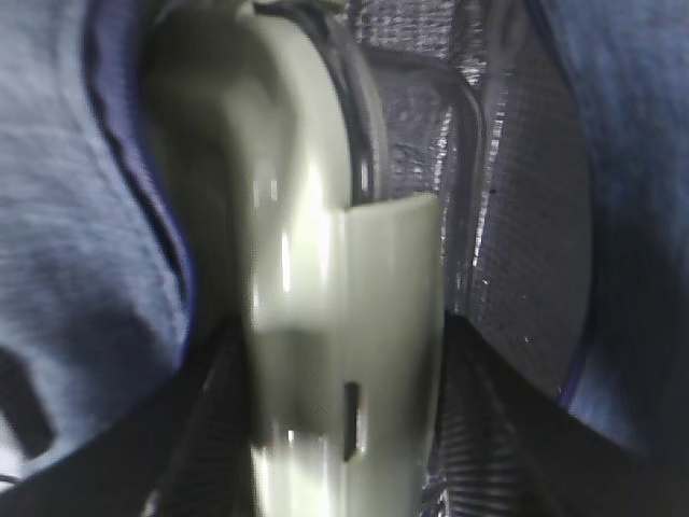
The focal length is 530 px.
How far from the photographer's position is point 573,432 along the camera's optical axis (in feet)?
0.241

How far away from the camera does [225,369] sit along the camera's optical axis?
0.300 feet

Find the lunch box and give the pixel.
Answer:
(333, 302)

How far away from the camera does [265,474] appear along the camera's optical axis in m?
0.102

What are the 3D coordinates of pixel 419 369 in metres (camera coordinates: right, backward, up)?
(0.013, -0.096, -0.024)

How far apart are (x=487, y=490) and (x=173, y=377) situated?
0.174ft

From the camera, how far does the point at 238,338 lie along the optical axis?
0.101 metres

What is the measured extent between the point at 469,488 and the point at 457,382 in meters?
0.017

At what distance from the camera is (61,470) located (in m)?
0.065

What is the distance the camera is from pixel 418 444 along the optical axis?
100 millimetres

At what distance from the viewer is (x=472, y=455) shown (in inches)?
3.17

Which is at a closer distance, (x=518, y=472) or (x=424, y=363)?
(x=518, y=472)

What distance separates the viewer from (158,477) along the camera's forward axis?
0.064m

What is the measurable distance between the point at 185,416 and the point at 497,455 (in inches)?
1.75

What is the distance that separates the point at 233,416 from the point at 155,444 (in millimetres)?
19

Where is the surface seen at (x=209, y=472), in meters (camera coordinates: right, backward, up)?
(-0.019, -0.075, -0.033)

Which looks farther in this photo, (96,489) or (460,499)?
(460,499)
